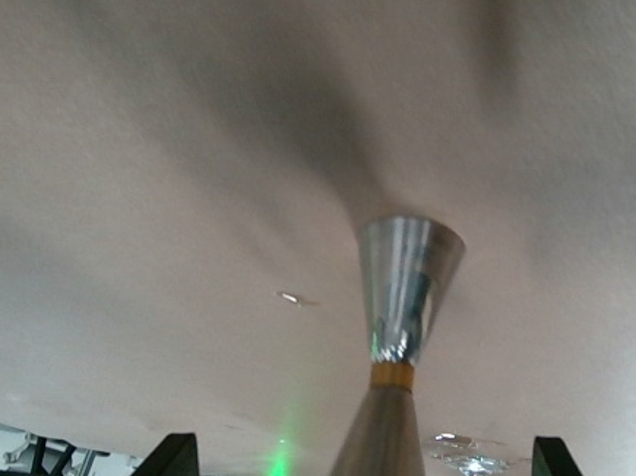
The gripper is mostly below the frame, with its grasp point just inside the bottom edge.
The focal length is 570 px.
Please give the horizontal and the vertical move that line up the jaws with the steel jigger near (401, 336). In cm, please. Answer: Right 1.0 centimetres, then up 3.3 centimetres
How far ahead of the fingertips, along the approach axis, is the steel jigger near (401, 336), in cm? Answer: Approximately 2.7 centimetres
